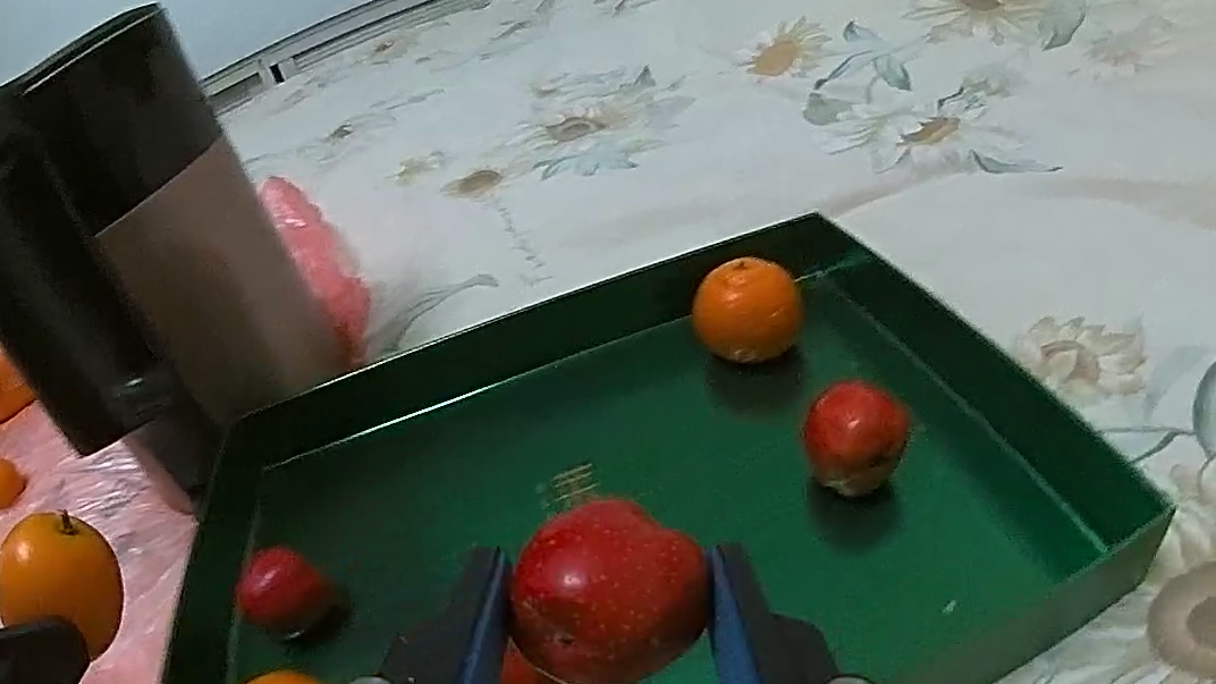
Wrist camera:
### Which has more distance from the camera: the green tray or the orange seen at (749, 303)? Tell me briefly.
That's the orange.

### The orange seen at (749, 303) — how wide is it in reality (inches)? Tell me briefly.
I'd say 1.8 inches.

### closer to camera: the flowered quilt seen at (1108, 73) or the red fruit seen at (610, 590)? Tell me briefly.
That's the red fruit.

